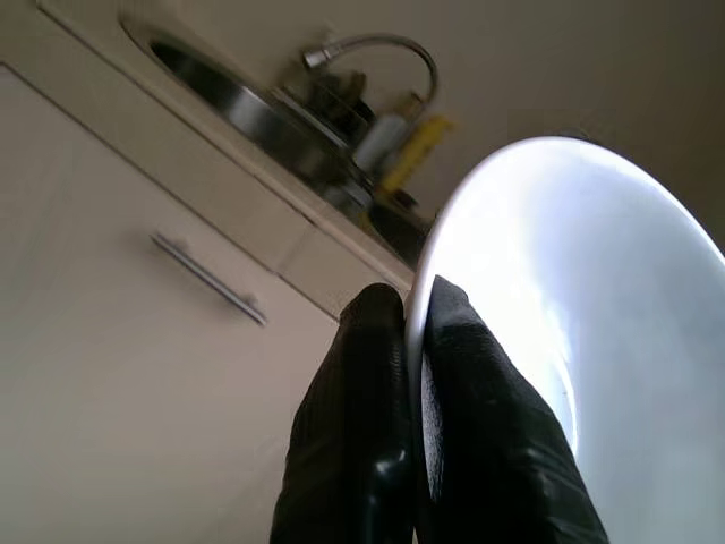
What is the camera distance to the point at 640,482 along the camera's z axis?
0.150 metres

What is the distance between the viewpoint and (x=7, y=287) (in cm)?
53.0

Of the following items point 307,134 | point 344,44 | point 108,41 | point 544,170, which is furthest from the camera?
point 307,134

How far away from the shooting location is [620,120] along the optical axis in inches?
36.10

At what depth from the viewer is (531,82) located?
91.9cm

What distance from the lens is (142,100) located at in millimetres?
445

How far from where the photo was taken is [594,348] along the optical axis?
0.163 meters

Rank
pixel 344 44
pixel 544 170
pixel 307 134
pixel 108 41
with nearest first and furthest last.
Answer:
pixel 544 170
pixel 108 41
pixel 344 44
pixel 307 134

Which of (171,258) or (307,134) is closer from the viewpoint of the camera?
(171,258)

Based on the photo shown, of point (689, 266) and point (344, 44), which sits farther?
point (344, 44)

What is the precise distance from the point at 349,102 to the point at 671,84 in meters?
0.630

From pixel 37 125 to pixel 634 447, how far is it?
0.567 metres

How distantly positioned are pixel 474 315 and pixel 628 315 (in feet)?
0.367

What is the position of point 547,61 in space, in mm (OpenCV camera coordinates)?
(367, -404, 907)

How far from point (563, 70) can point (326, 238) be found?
2.371 feet

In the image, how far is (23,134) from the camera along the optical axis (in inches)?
18.64

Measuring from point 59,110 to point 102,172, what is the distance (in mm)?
72

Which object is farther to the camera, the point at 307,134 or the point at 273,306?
the point at 307,134

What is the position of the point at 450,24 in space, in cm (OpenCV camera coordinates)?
(17.4, -48.2, 91.5)

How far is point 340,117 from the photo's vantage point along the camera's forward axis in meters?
0.928

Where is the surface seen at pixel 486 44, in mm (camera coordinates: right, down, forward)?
(247, -441, 914)

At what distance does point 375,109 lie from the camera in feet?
3.204

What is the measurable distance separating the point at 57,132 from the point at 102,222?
0.099 m
